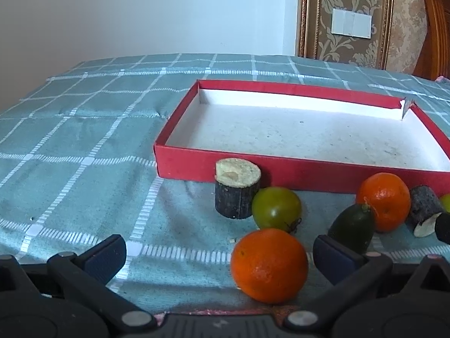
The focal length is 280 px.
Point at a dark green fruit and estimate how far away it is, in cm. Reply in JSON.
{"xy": [353, 226], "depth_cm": 16.3}
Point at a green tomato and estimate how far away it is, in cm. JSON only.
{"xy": [277, 208], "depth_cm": 18.0}
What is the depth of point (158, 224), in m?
0.201
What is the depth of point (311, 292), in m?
0.152
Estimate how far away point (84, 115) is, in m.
0.368
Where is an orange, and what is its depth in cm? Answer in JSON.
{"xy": [268, 264], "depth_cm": 13.2}
